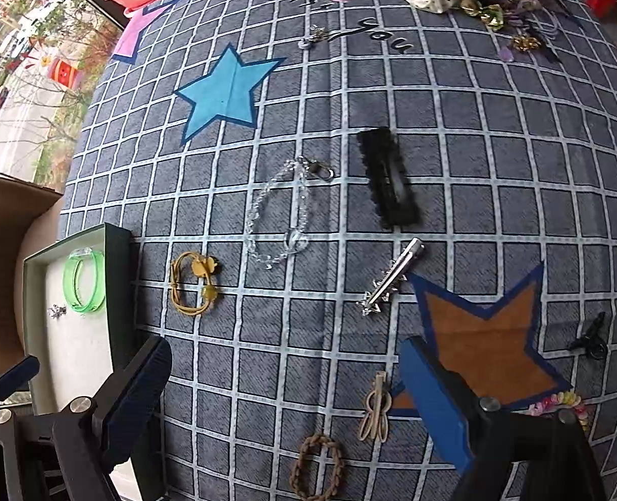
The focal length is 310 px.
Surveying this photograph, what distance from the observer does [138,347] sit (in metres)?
0.26

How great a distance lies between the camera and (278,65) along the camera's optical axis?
0.27 m

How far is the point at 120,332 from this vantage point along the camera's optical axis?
24.3 cm

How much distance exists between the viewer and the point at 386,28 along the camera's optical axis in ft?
0.81

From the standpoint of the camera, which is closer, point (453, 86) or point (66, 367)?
point (453, 86)

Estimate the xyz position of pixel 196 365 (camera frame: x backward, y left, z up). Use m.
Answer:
(-0.240, 0.095, -0.098)

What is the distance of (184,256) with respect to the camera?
9.70 inches

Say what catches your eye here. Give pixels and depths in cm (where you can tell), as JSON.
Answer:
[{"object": "clear bead bracelet", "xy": [282, 215]}, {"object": "small black clip", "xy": [590, 341]}, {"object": "silver clip", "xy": [391, 276], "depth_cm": 20.6}, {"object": "brown braided ring", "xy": [317, 467]}, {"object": "beige clip", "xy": [375, 409], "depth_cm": 19.6}]

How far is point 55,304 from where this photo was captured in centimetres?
30.1

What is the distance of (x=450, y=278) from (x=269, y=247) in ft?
0.45

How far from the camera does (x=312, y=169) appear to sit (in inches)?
9.40

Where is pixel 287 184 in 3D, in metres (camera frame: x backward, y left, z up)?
(-0.245, 0.017, 0.053)

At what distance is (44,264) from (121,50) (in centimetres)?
36.6

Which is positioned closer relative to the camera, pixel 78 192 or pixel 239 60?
pixel 239 60

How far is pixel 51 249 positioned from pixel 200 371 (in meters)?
0.25

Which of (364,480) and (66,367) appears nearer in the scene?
(364,480)

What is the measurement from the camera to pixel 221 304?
24.1 centimetres

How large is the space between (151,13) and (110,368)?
1.840 ft
